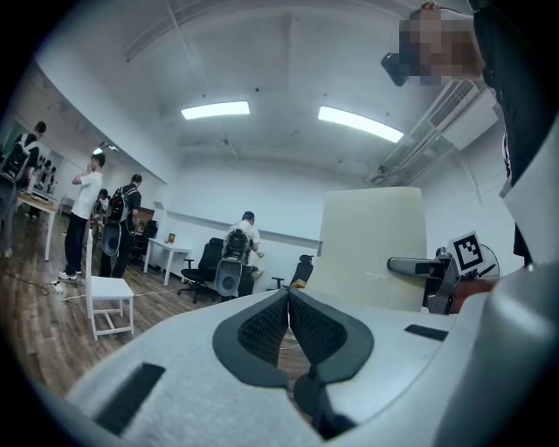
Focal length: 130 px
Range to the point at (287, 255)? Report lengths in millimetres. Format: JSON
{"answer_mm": 2477}
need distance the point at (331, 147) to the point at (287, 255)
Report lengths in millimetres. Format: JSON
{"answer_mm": 2291}
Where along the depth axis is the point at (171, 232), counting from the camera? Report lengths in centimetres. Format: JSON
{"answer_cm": 264}
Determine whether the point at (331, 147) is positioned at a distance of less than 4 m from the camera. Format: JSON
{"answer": true}
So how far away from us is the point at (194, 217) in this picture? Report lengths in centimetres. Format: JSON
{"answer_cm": 268}
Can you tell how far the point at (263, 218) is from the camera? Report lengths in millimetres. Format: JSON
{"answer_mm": 2547}
